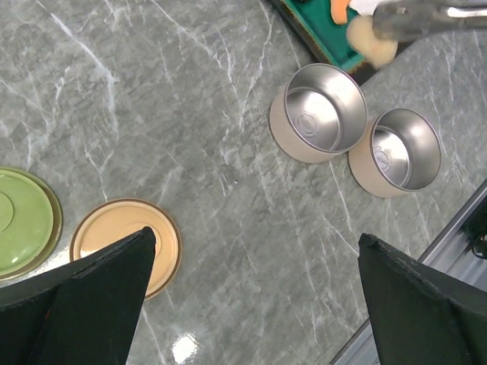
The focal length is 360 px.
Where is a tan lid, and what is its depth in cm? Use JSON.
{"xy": [116, 218], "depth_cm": 38.5}
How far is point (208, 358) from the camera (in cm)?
40.4
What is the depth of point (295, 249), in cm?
46.2
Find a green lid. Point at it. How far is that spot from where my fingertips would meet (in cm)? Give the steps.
Where the fingertips would meet: at (255, 240), depth ≈ 14.9 cm
Green lid: at (16, 217), depth ≈ 35.2 cm
Ahead = object depth − fingertip depth = 35.2 − 14.9 = 20.3 cm
Right of the fingertips ≈ -24.6 cm
Down from the fingertips ≈ 0.2 cm
Distance = √(ahead² + right² + down²) = √(20.3² + (-24.6)² + 0.2²) = 31.9 cm
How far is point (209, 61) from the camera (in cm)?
46.2
